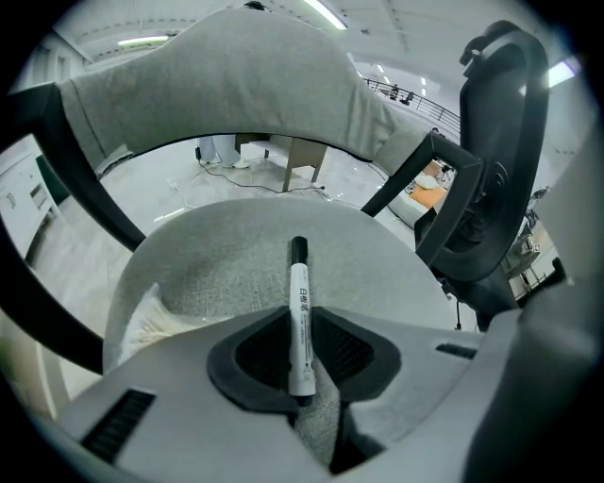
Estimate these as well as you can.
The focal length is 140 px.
Query: whats closer to the camera the marker at (300, 317) or the surface at (290, 188)
A) the marker at (300, 317)
B) the surface at (290, 188)
Result: A) the marker at (300, 317)
Query: The surface at (176, 191) — depth?
A) 45 cm
B) 164 cm
C) 86 cm
Result: C) 86 cm
Query: Give me the depth of the seat at (226, 264).
A) 27 cm
B) 7 cm
C) 13 cm
Result: C) 13 cm
Query: How far is the surface at (250, 133) from where the picture was taken?
A) 6 cm
B) 12 cm
C) 46 cm
D) 23 cm
Result: D) 23 cm
Query: Estimate depth: the surface at (397, 145).
A) 21 cm
B) 14 cm
C) 31 cm
Result: A) 21 cm
Query: Tell me how far into the scene the surface at (334, 256) sits, measured from the camera.
A) 36 cm
B) 17 cm
Result: B) 17 cm
Query: Tell me the distance from the viewpoint to the surface at (243, 169).
A) 255 cm
B) 127 cm
Result: B) 127 cm
Query: How far away does the surface at (254, 158) sit from the point where this was shot?
A) 151 cm
B) 71 cm
C) 103 cm
Result: A) 151 cm
